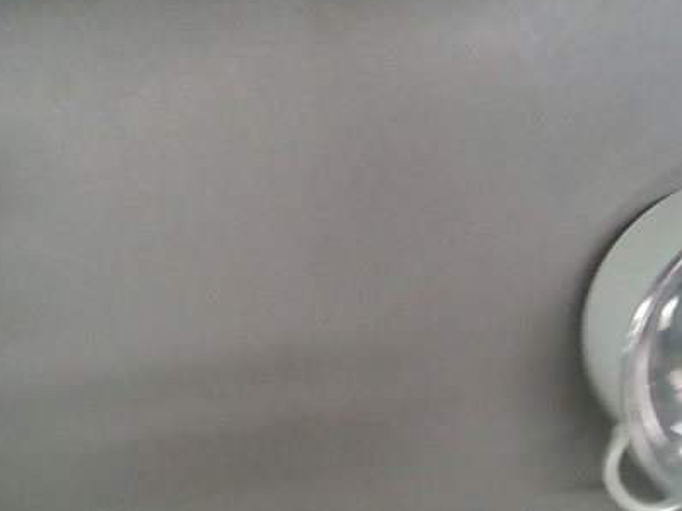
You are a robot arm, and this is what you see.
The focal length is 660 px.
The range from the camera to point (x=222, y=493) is 0.630 meters.
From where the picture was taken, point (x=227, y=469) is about 0.625 meters away.
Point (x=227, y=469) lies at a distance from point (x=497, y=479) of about 0.256 meters.
